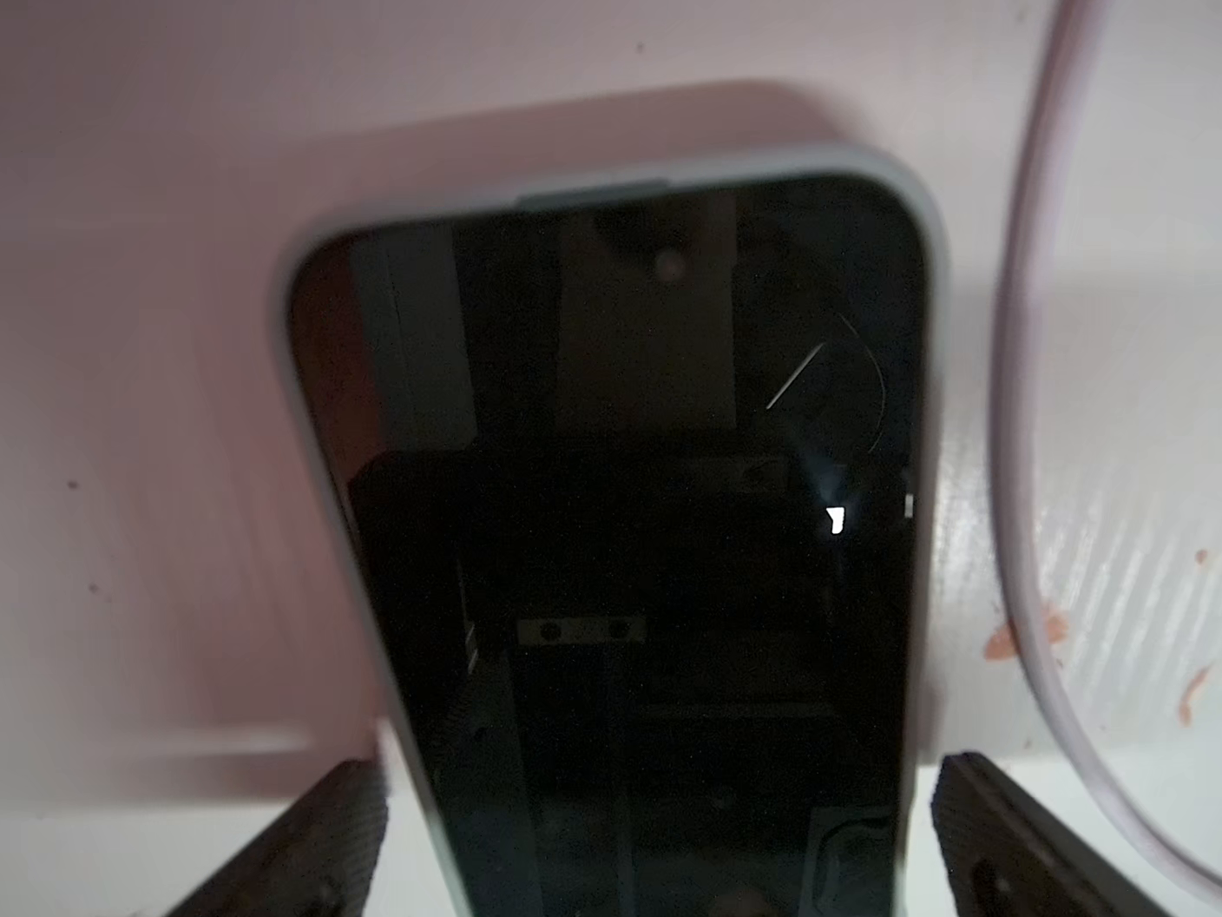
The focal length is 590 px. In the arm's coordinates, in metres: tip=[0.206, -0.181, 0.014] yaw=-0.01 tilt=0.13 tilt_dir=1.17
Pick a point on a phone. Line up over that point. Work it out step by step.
Phone: pixel (658, 751)
Spot straight below the gripper: (662, 782)
Error right in the picture ≈ -0.001 m
Error up in the picture ≈ 0.010 m
Picture right, in the arm's axes = (cos(yaw), sin(yaw)) = (cos(-0.01), sin(-0.01)) = (1.000, -0.010)
Picture up, in the arm's axes = (-sin(yaw), cos(yaw)) = (0.010, 1.000)
Move = error right · picture right + error up · picture up = -0.001 · (1.000, -0.010) + 0.010 · (0.010, 1.000) = (-0.001, 0.010) m
Goal = tip + move = (0.206, -0.181) + (-0.001, 0.010) = (0.205, -0.171) m
Length of the move = √((-0.001)² + 0.010²) = 0.010 m
Lined up before the move (within 0.02 m)? 0.010 < 0.02, so yes
